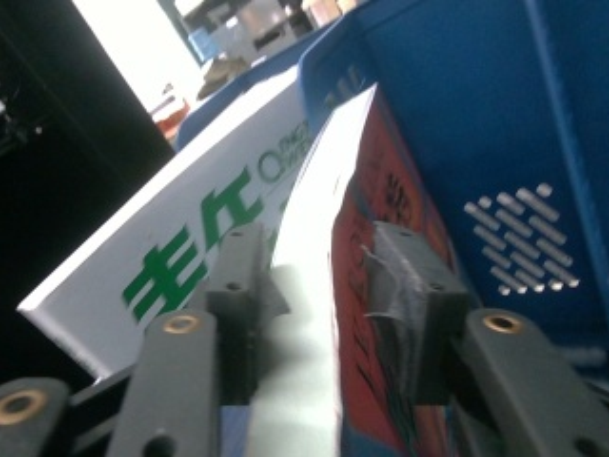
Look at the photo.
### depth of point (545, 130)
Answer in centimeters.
Approximately 22.8 centimetres

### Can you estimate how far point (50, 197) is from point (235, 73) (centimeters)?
Approximately 94.2 centimetres

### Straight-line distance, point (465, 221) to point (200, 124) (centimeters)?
Approximately 18.0 centimetres

